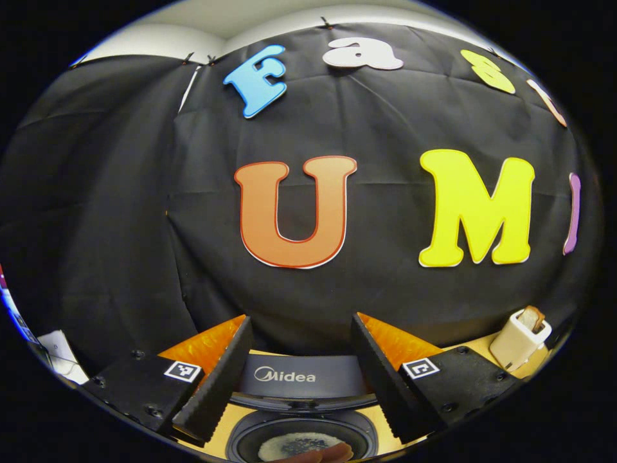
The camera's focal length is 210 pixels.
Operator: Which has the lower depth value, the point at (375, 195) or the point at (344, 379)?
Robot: The point at (344, 379)
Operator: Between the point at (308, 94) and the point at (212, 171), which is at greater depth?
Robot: The point at (212, 171)
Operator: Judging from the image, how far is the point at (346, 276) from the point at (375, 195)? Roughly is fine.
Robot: Around 21 cm
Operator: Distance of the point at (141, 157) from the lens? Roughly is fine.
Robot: Around 44 cm
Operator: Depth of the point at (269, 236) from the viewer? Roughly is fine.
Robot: Around 47 cm
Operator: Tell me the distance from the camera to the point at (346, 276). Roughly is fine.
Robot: Around 43 cm
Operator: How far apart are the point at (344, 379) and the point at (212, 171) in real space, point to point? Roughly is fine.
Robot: Around 59 cm
